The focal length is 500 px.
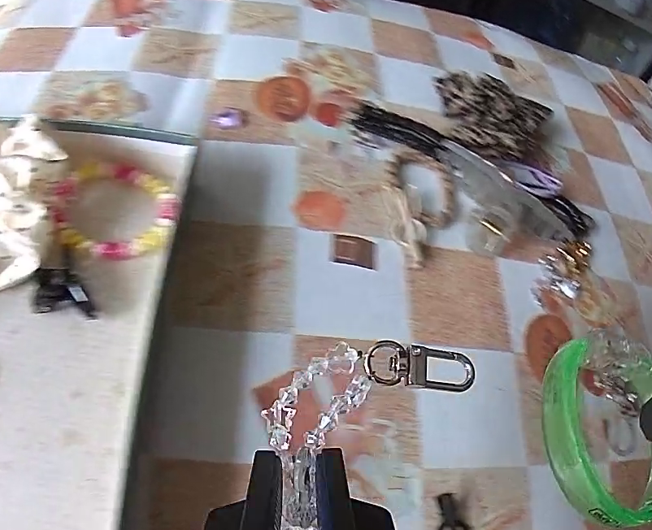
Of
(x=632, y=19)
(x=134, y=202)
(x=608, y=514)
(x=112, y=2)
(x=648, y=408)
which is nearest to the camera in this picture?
(x=608, y=514)

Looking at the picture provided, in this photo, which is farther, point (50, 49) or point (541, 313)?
point (50, 49)

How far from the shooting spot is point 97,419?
20.3 cm

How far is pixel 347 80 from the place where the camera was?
376 mm

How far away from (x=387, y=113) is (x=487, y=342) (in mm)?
180

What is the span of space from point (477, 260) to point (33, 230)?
0.254m

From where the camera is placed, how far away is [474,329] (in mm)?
277

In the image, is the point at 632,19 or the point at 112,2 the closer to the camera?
the point at 112,2

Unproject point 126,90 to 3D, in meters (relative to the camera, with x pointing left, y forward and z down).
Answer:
(0.139, 0.323, -0.128)

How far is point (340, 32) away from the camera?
41.5 centimetres

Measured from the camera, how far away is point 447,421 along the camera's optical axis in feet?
0.799

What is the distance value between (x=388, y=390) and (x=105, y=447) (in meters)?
0.140

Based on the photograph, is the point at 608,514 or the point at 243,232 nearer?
the point at 608,514

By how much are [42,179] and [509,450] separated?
0.914 feet

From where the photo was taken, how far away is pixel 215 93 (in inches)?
13.34

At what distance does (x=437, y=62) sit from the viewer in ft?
1.388

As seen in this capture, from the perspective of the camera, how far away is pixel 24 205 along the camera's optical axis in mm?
216

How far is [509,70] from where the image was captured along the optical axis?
45.0cm

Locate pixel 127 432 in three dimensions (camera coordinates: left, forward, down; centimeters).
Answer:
(7.7, 17.6, 6.3)

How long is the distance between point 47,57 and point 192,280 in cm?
24.3

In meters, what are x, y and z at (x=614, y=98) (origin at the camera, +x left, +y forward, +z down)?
(-0.323, 0.478, -0.197)

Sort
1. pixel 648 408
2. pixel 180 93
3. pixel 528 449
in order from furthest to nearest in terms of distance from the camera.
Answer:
pixel 180 93 > pixel 528 449 > pixel 648 408

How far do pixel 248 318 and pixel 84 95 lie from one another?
20.8 centimetres
